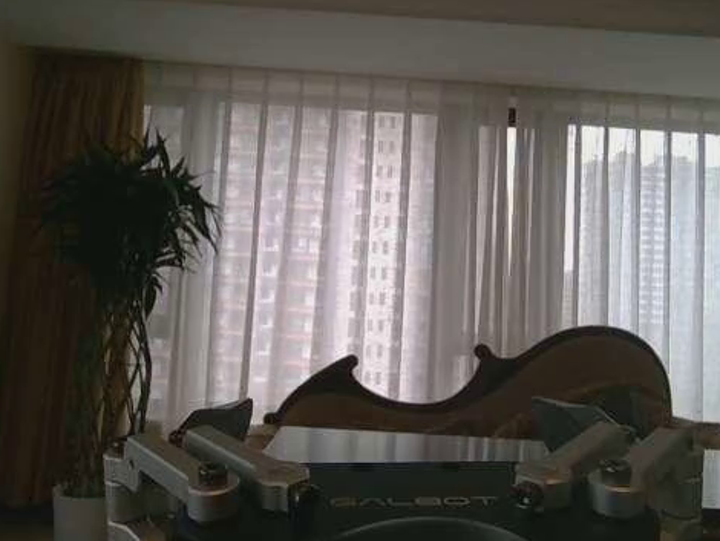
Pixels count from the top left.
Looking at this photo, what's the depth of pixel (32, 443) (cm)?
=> The camera is 288.1 centimetres from pixel (32, 443).
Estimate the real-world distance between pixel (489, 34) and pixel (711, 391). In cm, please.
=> Somewhere around 218.0 centimetres.
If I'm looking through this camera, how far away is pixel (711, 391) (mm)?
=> It's roughly 3141 millimetres from the lens.
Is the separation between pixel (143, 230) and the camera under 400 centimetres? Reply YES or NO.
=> YES.
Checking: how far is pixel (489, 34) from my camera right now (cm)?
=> Its depth is about 246.5 centimetres.
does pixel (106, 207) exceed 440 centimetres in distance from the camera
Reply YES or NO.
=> NO.
